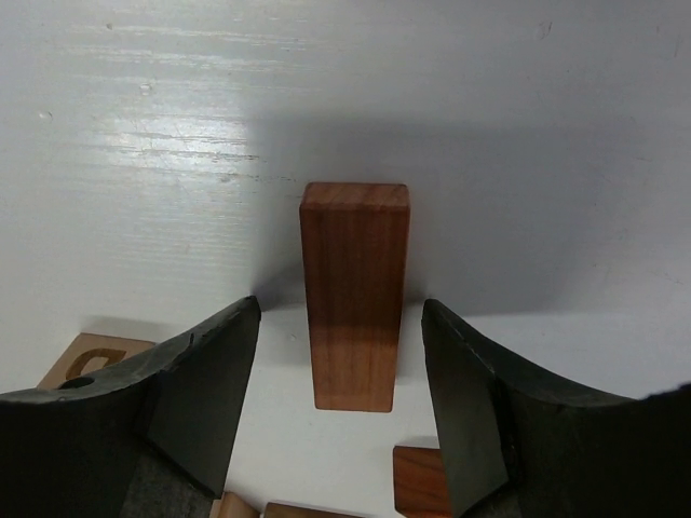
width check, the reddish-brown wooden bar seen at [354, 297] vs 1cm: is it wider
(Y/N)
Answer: Y
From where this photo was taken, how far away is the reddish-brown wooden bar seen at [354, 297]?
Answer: It's roughly 13.0cm from the lens.
